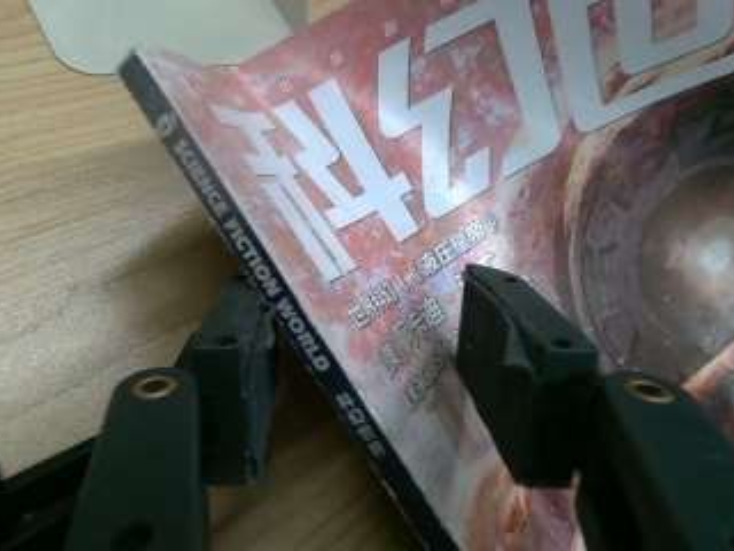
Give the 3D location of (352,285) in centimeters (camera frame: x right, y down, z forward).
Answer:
(-0.3, 0.2, 10.6)

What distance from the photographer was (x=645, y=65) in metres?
0.127

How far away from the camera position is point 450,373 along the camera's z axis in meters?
0.101

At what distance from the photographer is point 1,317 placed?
0.315 feet

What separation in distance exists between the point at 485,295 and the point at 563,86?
2.86 inches

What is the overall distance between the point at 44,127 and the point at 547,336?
127 millimetres

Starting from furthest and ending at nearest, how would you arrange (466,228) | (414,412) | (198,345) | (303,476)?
(466,228) → (303,476) → (414,412) → (198,345)

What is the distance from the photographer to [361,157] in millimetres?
125

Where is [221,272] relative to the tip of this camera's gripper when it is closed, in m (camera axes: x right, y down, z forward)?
(-0.037, -0.009, 0.012)

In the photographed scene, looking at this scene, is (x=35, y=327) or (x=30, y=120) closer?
(x=35, y=327)

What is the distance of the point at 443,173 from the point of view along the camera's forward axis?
0.133 meters

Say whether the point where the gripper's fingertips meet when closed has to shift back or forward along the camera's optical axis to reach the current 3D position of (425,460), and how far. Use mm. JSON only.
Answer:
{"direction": "back", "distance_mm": 31}

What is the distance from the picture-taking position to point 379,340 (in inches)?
4.12

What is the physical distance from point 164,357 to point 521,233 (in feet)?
0.318

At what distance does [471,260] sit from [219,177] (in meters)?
0.072

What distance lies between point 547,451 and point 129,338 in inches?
3.39

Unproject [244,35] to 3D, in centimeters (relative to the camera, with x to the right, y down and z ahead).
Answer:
(-4.3, -8.5, 17.2)

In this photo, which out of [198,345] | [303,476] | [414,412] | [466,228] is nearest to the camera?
[198,345]

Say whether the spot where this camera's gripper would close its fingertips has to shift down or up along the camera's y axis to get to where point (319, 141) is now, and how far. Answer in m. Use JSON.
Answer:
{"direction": "up", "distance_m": 0.040}

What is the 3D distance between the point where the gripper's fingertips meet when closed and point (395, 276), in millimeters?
11

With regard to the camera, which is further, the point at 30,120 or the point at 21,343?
the point at 30,120

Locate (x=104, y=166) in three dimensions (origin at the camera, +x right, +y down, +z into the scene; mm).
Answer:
(-68, -28, 123)

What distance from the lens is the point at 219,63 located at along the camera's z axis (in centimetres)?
16.0

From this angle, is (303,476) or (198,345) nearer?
(198,345)

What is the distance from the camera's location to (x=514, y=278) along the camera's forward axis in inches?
3.77

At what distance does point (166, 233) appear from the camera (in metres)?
0.123
